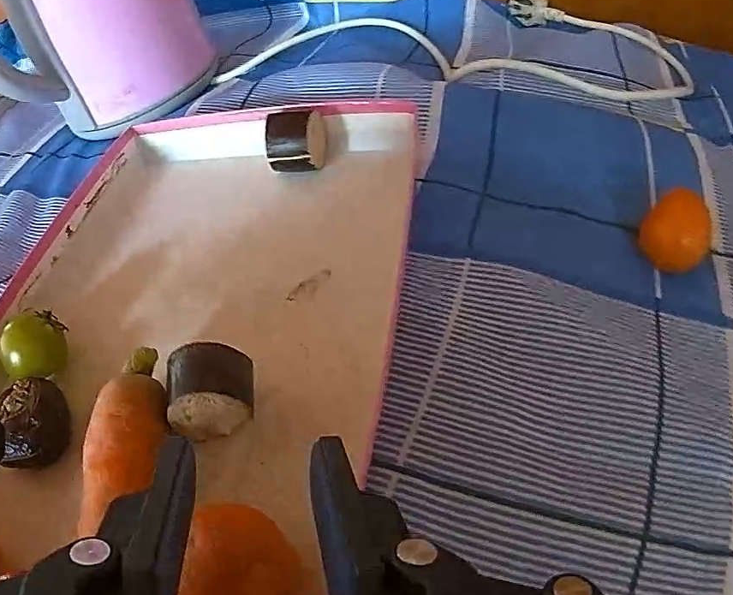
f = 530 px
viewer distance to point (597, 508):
16 cm
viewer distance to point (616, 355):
20 cm
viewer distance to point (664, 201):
21 cm
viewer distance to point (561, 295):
22 cm
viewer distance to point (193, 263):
25 cm
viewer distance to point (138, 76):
34 cm
